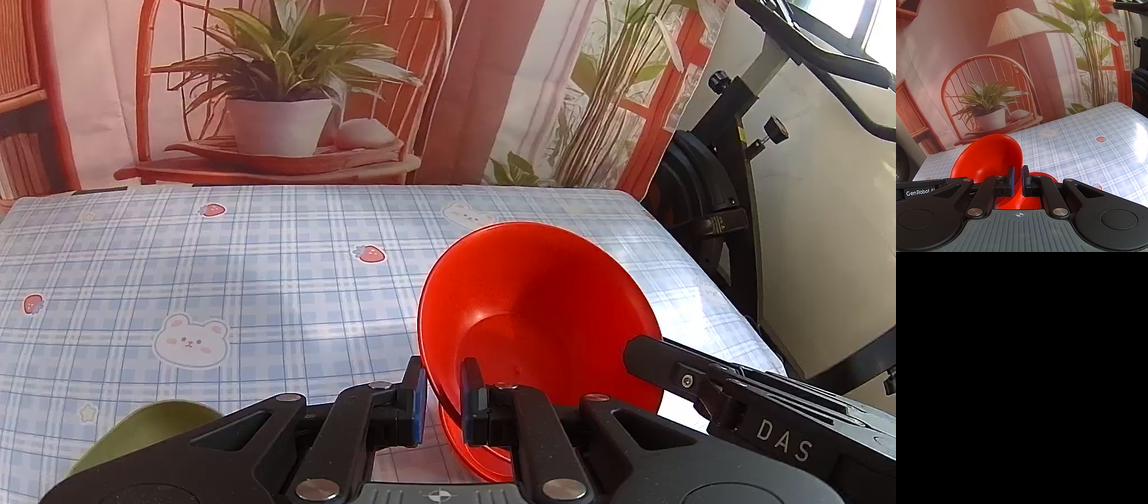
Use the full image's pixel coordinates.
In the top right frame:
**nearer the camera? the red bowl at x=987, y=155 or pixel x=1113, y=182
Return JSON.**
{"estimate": "red bowl at x=987, y=155"}

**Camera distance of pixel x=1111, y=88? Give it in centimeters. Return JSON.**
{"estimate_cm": 56.8}

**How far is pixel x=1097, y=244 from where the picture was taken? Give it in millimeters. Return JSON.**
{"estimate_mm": 32}

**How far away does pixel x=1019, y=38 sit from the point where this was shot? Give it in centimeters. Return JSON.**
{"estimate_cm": 47.7}

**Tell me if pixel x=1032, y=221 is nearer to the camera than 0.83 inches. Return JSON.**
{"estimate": false}

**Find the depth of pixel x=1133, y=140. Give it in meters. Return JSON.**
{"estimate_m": 0.309}

